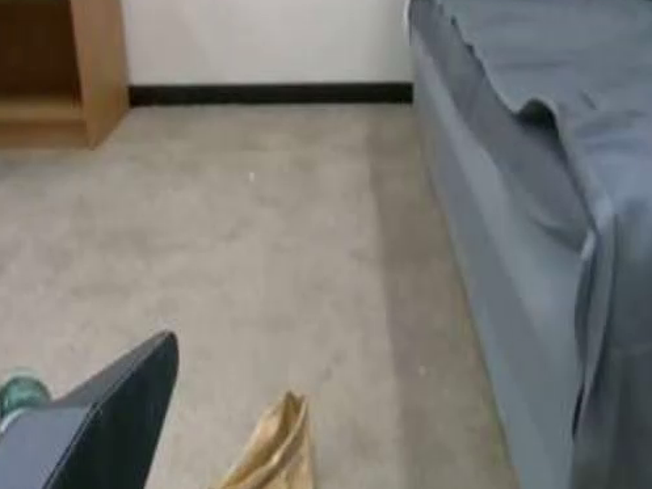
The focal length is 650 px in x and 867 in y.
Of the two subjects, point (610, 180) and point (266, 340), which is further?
point (266, 340)

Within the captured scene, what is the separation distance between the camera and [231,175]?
1475mm

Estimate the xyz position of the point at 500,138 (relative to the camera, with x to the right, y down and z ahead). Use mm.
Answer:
(172, -78, 626)

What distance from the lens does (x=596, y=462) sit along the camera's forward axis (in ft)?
1.39

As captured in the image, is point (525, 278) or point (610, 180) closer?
point (610, 180)

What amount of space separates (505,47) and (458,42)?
9.3 cm

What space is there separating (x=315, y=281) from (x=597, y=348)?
27.84 inches

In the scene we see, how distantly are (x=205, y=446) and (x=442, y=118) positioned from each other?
18.23 inches

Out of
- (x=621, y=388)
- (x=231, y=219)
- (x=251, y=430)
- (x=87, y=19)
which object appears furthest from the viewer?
(x=87, y=19)

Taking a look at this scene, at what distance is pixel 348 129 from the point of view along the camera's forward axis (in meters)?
1.73

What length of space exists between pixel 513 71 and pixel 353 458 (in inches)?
14.60

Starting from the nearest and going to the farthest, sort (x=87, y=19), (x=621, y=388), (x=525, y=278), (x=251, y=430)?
1. (x=621, y=388)
2. (x=525, y=278)
3. (x=251, y=430)
4. (x=87, y=19)

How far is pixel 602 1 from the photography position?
1.15 meters

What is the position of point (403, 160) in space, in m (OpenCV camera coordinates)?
(0.186, -0.149, 1.531)

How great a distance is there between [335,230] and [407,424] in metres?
0.49

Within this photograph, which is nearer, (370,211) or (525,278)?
(525,278)

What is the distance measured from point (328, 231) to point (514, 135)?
2.212ft

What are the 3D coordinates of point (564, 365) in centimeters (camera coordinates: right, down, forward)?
(16.8, 6.4, 44.0)

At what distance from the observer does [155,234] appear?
1.24 m

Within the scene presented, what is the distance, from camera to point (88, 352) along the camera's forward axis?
93.3 cm

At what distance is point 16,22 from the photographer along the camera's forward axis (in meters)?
1.84

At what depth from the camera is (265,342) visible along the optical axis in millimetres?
937

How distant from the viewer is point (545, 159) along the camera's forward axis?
0.51m
